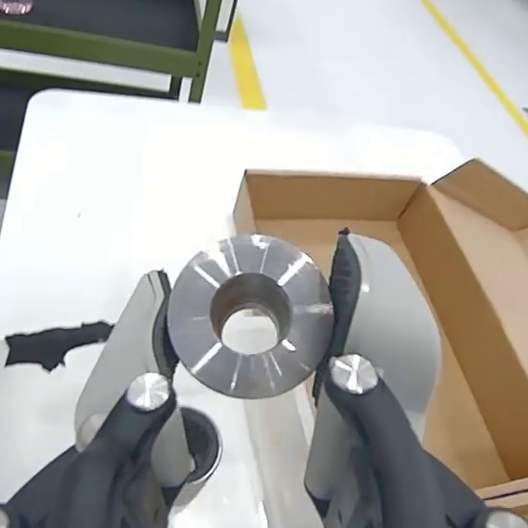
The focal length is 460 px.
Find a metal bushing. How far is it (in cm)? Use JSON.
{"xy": [267, 276], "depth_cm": 11.4}
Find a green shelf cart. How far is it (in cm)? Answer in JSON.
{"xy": [92, 12], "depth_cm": 101.8}
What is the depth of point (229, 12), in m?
1.888
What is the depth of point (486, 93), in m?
2.226
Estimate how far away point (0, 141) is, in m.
1.123
